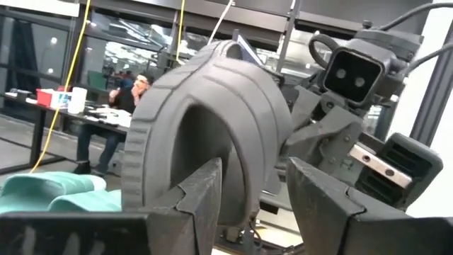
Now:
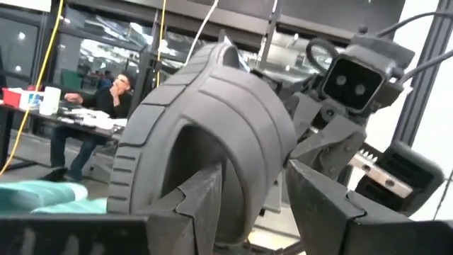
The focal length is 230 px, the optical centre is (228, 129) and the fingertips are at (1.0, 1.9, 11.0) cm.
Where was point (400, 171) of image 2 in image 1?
[400, 161]
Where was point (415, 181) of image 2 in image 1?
[415, 171]
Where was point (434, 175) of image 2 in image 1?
[433, 163]
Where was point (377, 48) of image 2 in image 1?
[379, 41]
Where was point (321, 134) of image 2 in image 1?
[319, 124]
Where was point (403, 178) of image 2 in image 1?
[403, 168]
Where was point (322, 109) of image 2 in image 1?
[322, 101]
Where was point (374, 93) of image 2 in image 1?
[372, 84]
